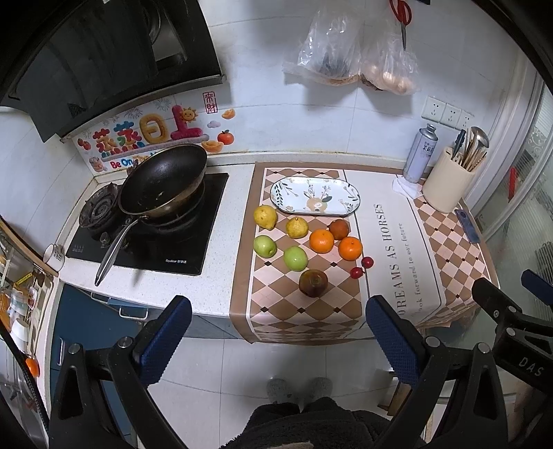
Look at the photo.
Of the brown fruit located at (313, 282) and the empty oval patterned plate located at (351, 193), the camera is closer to the brown fruit.
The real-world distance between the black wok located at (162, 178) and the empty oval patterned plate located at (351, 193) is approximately 64 centimetres.
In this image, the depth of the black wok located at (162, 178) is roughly 64 centimetres.
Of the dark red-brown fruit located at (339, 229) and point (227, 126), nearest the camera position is the dark red-brown fruit located at (339, 229).
